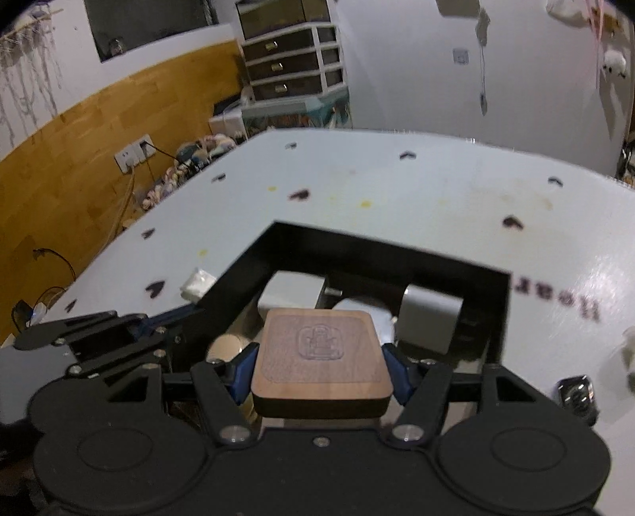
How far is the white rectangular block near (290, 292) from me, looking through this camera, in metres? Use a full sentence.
The white rectangular block near (290, 292) sits 0.240 m from the camera.
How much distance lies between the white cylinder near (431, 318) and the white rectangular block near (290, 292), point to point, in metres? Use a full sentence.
The white cylinder near (431, 318) and the white rectangular block near (290, 292) sit about 0.113 m from each other.
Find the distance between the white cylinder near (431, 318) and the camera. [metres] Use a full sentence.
The white cylinder near (431, 318) lies at roughly 0.191 m from the camera.
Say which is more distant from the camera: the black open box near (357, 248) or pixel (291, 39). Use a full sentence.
Of the black open box near (357, 248) and pixel (291, 39), the one sitting further away is pixel (291, 39).
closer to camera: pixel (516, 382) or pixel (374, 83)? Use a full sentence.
Of pixel (516, 382) and pixel (374, 83), the one in front from the camera's view is pixel (516, 382).
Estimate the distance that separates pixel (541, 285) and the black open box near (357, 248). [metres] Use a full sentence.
Measured point to point, pixel (541, 285) and the black open box near (357, 248) are 0.186 m apart.
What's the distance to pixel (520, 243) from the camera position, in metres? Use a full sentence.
Looking through the camera, pixel (520, 243) is about 0.270 m away.
